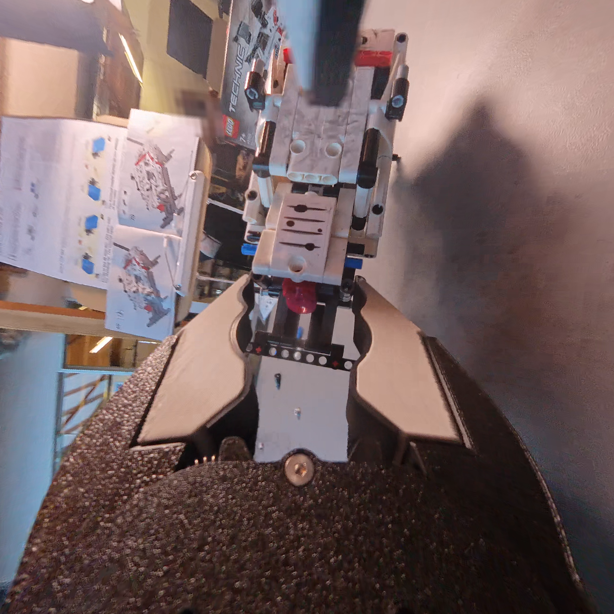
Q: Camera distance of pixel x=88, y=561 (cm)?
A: 4
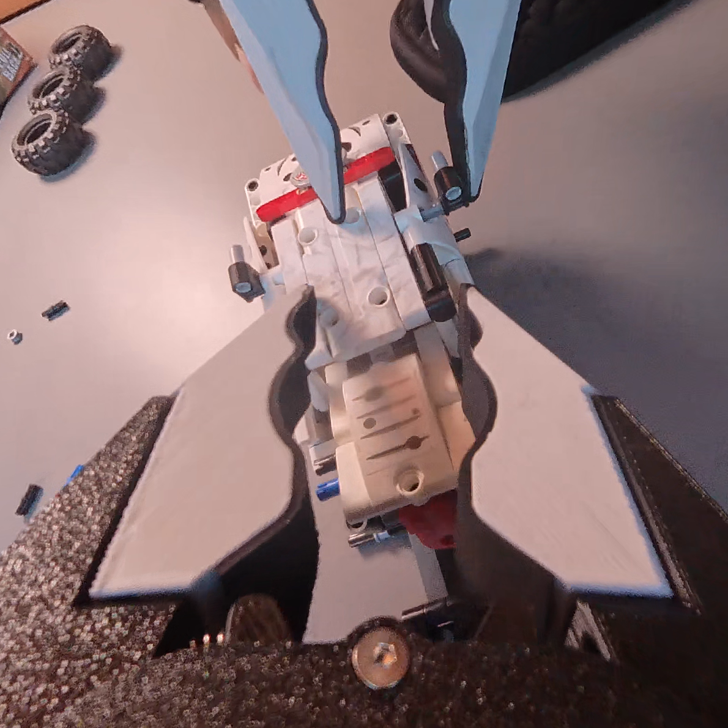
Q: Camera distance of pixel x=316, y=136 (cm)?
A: 14
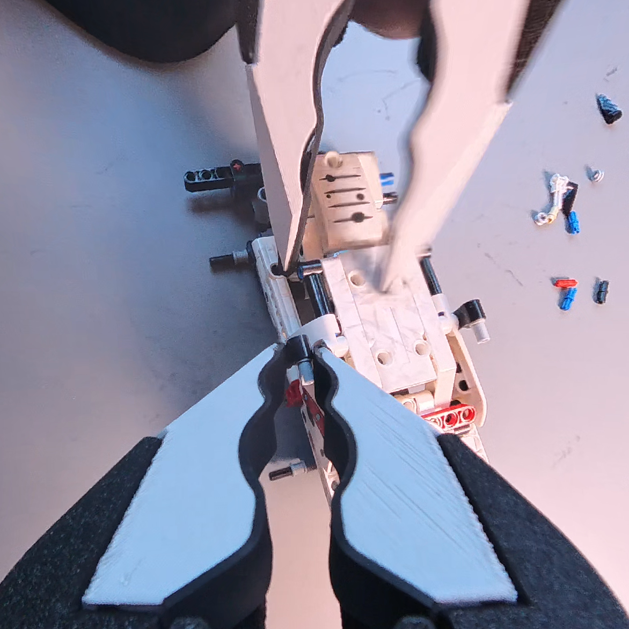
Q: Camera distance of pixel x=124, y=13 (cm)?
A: 26
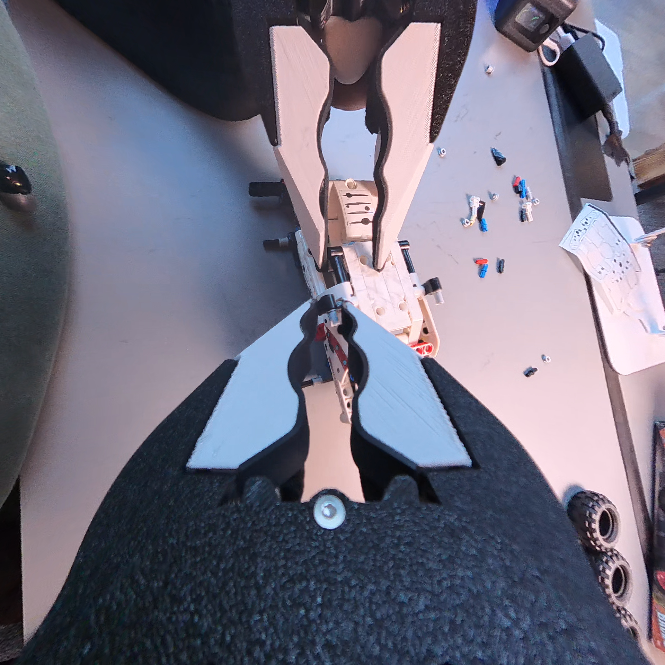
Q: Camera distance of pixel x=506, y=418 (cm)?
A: 30
